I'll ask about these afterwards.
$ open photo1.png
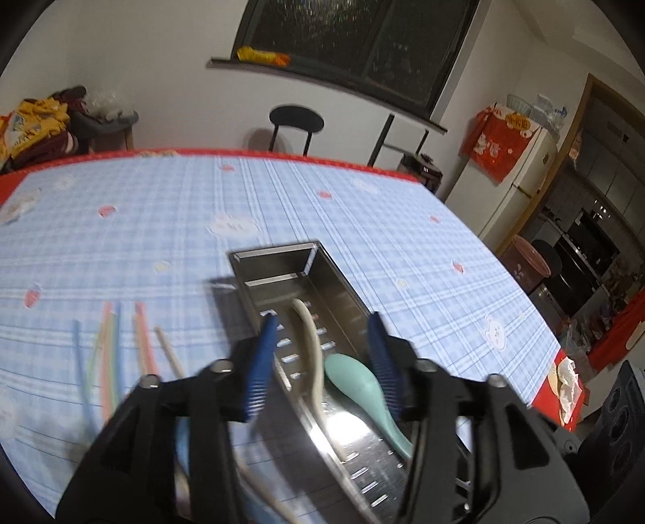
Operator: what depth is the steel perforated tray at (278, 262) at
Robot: 238mm
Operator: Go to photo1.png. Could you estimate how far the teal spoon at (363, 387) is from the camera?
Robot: 170mm
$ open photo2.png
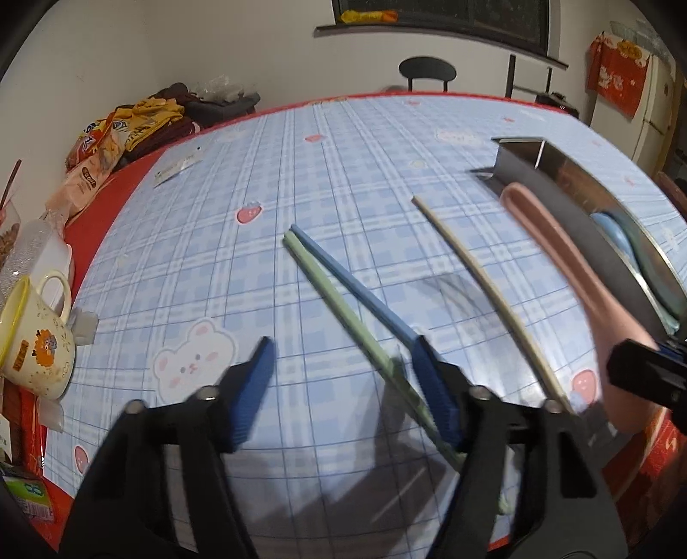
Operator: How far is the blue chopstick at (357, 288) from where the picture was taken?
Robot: 162mm
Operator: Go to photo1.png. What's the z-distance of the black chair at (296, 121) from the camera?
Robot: 962mm
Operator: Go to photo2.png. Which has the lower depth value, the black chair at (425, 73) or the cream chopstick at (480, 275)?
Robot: the cream chopstick
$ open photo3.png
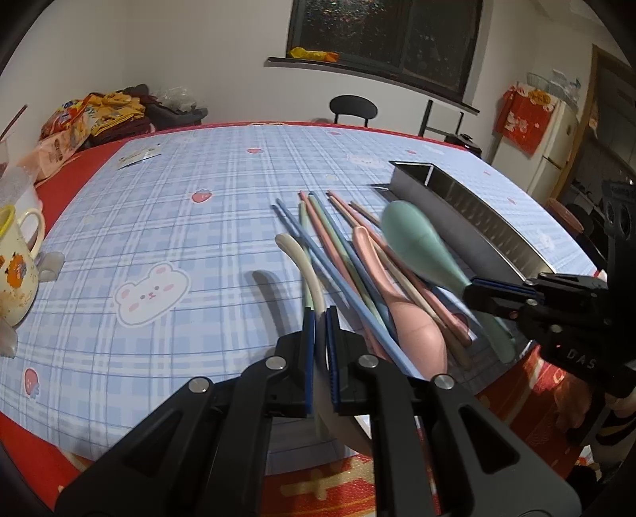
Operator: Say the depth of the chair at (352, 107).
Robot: 1048mm
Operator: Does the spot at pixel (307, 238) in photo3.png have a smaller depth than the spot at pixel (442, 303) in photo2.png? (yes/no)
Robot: no
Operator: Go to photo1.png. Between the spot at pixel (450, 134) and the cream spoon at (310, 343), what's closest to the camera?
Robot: the cream spoon at (310, 343)
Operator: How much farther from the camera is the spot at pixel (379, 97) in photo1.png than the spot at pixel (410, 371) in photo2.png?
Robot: 1050mm
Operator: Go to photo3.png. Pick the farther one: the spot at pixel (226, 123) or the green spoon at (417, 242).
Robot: the spot at pixel (226, 123)
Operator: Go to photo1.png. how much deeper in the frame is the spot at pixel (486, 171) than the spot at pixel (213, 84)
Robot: 593mm
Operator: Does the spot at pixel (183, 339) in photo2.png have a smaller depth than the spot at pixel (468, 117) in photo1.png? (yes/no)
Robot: yes
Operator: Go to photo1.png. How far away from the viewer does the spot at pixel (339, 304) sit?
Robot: 231mm
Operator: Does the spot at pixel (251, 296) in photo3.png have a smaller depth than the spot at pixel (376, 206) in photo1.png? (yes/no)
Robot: yes
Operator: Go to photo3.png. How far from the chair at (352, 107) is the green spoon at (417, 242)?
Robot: 1156mm
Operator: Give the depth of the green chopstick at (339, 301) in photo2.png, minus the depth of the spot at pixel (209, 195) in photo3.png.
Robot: -102mm
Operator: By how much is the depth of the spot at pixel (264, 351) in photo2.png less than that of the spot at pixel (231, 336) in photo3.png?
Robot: 37mm
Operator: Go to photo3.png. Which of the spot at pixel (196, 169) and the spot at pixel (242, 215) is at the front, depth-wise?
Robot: the spot at pixel (242, 215)
